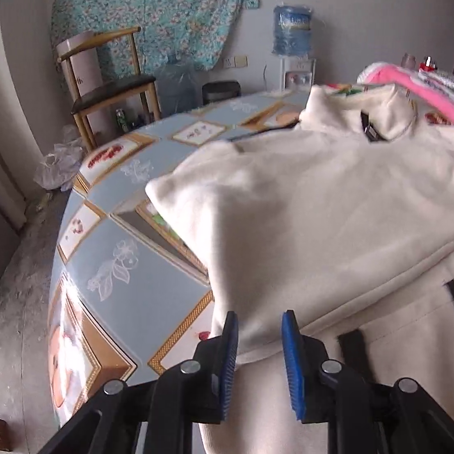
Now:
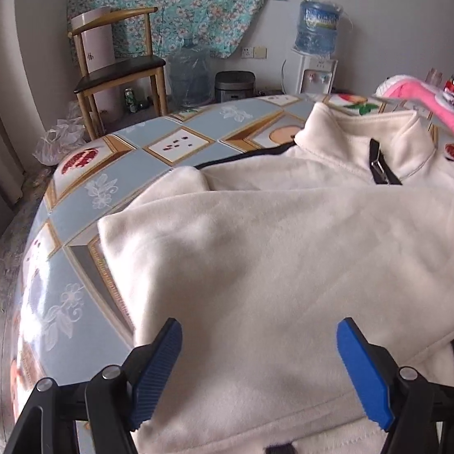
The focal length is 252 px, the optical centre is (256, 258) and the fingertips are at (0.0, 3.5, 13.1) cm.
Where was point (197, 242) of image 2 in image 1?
[243, 186]
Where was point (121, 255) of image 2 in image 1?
[176, 204]
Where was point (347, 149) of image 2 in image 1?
[343, 121]
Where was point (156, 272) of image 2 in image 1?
[216, 204]
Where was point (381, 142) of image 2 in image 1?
[370, 114]
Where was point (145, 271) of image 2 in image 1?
[206, 205]
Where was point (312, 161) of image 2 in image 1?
[317, 131]
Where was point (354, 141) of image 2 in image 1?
[348, 114]
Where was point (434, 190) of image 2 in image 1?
[420, 144]
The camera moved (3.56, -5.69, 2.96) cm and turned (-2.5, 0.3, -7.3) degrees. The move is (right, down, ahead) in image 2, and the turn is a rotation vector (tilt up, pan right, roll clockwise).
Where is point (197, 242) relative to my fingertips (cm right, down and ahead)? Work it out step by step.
Same point in image 1: (243, 186)
Lens distortion: small
Without the rotation = (243, 186) rotated by (2.5, -0.3, 7.3) degrees = (252, 173)
Shift in y = 173 - 242 = -69 px
Pixels from centre = 173 - 258 = -85 px
Depth = (focal length * move down - pixels from centre * move ahead) / shift = (252 * (-5.69) - (-85) * 2.96) / (-69) = (-1433.88 - (-251.6)) / (-69) = -1182.28 / (-69) = 17.1 cm
Right of the camera = (x - centre x) * depth / focal length = (197 - 256) * 17.1 / 252 = -4.0 cm
Down from the camera = (y - centre y) * depth / focal length = (242 - 258) * 17.1 / 252 = -1.1 cm
From the fingertips = (right, down, depth) - fingertips = (-4.0, -1.1, 17.1) - (0.0, 3.5, 13.1) = (-4.0, -4.6, 4.0) cm
Would closing now pinch that exact spot? no
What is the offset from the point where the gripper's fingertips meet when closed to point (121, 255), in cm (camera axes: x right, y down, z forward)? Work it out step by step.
Same point in image 1: (176, 204)
Lens distortion: large, but it mostly cancels out here
Without the rotation = (176, 204) rotated by (2.5, -0.3, 7.3) degrees = (182, 182)
Shift in y = 182 - 255 = -73 px
Pixels from centre = 182 - 258 = -76 px
Depth = (focal length * move down - pixels from centre * move ahead) / shift = (252 * (-5.69) - (-76) * 2.96) / (-73) = (-1433.88 - (-224.96)) / (-73) = -1208.92 / (-73) = 16.6 cm
Right of the camera ≈ -9.9 cm
Down from the camera ≈ -0.2 cm
From the fingertips = (right, down, depth) - fingertips = (-9.9, -0.2, 16.6) - (0.0, 3.5, 13.1) = (-9.9, -3.7, 3.5) cm
Would closing now pinch that exact spot? no
